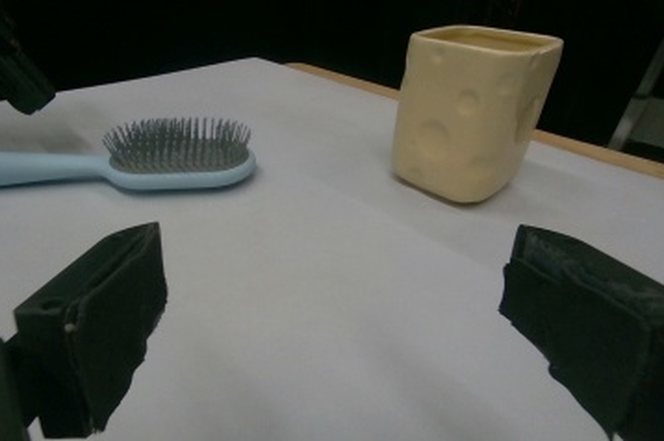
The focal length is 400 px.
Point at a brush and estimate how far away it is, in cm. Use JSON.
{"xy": [177, 152], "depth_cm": 30.1}
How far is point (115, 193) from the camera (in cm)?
31.3
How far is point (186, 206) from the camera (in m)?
0.298
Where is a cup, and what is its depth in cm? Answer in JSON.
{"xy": [479, 69], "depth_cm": 24.7}
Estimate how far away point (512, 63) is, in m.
0.241
